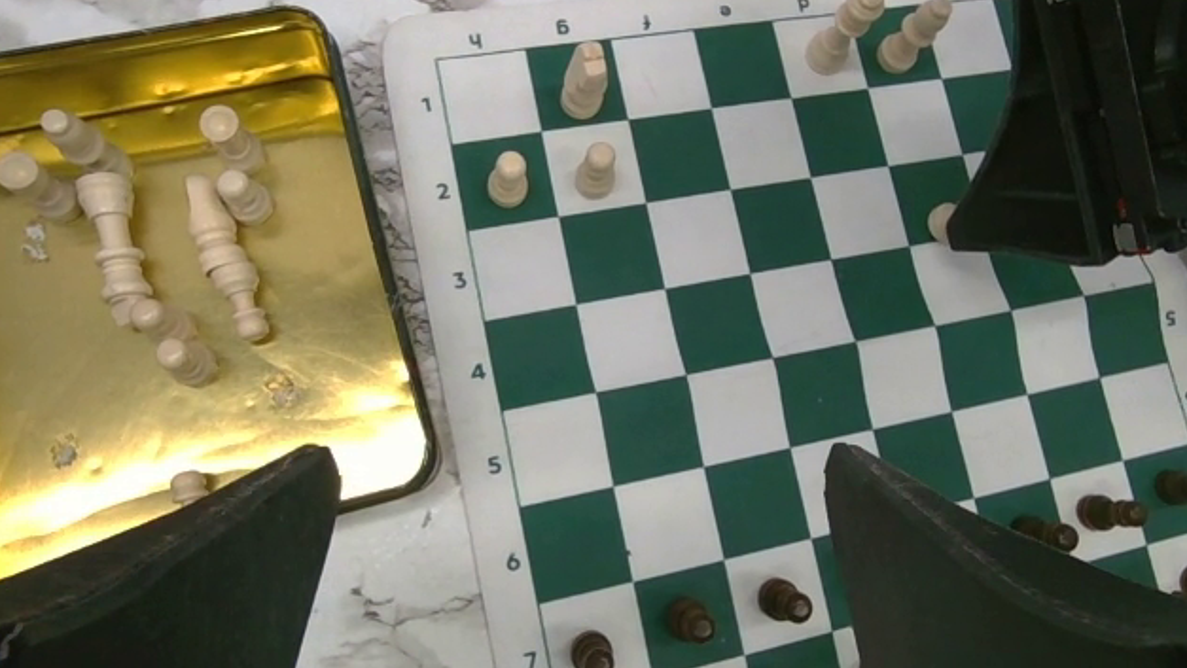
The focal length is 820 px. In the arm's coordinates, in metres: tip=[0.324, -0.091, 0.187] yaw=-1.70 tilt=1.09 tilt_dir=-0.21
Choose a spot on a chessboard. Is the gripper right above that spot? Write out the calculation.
Chessboard: pixel (720, 320)
Where the gripper would land: (532, 503)
Error right in the image ≈ 0.075 m
Error up in the image ≈ 0.073 m
Image right, in the arm's axes = (cos(yaw), sin(yaw)) = (cos(-1.70), sin(-1.70)) = (-0.129, -0.992)
Image up, in the arm's axes = (-sin(yaw), cos(yaw)) = (0.992, -0.129)
Move = error right · image right + error up · image up = 0.075 · (-0.129, -0.992) + 0.073 · (0.992, -0.129) = (0.063, -0.084) m
Target = tip + move = (0.324, -0.091) + (0.063, -0.084) = (0.387, -0.175) m
Distance to move = √(0.063² + (-0.084)²) = 0.105 m
Lined up (within 0.02 m)? 0.105 ≥ 0.02, so no
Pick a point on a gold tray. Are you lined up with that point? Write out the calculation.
Gold tray: pixel (12, 430)
Where the gripper would land: (532, 503)
Error right in the image ≈ -0.185 m
Error up in the image ≈ 0.024 m
Image right, in the arm's axes = (cos(yaw), sin(yaw)) = (cos(-1.70), sin(-1.70)) = (-0.129, -0.992)
Image up, in the arm's axes = (-sin(yaw), cos(yaw)) = (0.992, -0.129)
Move = error right · image right + error up · image up = -0.185 · (-0.129, -0.992) + 0.024 · (0.992, -0.129) = (0.048, 0.180) m
Target = tip + move = (0.324, -0.091) + (0.048, 0.180) = (0.372, 0.089) m
Distance to move = √(0.048² + 0.180²) = 0.186 m
Lined up (within 0.02 m)? 0.186 ≥ 0.02, so no
